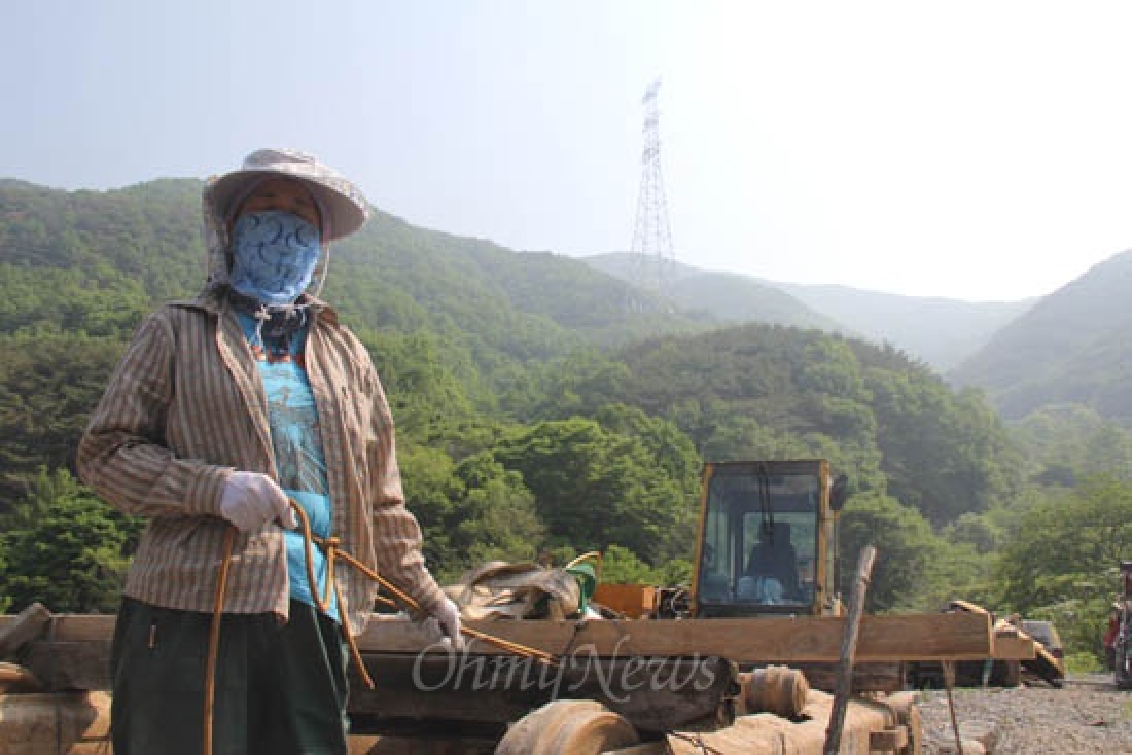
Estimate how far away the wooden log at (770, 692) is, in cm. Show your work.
Edge pixels: (741, 688), (810, 688)
Actual size: about 25.5 cm
Size in pixels = 810 - 741 = 69 px
Focal length: about 1110 px
Depth = focal length * actual size / size in pixels = 1110 * 25.5 / 69 = 410.2 cm
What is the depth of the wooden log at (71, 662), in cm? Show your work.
Edge pixels: (20, 662), (110, 660)
Actual size: about 30.3 cm
Size in pixels = sqrt((110 - 20)^2 + (662 - 660)^2) = 90 px
Depth = focal length * actual size / size in pixels = 1110 * 30.3 / 90 = 373.7 cm
